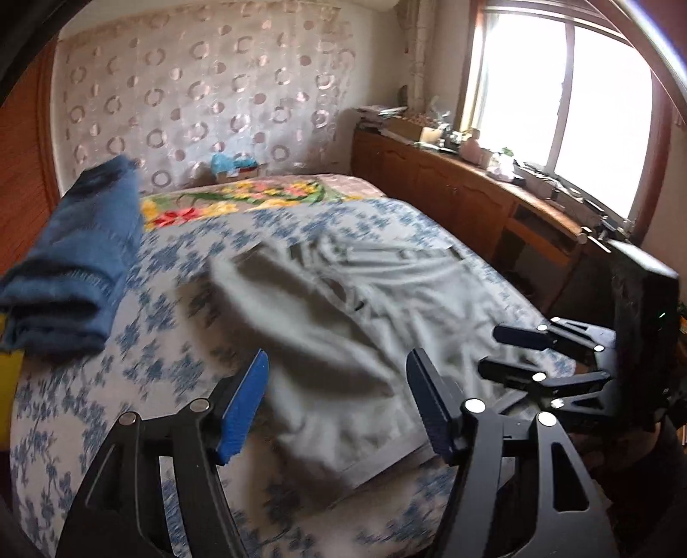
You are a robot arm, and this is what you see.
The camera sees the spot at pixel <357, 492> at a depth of 14 centimeters.
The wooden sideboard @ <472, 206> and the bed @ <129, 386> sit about 154 centimeters from each other.
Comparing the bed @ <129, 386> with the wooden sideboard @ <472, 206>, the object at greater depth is the wooden sideboard.
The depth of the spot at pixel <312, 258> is 33 centimeters.
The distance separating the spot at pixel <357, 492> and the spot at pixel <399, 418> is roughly 7 centimeters.
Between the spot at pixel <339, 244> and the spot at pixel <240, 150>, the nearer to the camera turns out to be the spot at pixel <339, 244>.
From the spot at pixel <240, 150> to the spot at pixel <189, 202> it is 94 centimeters.
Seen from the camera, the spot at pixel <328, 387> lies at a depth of 20 centimeters.
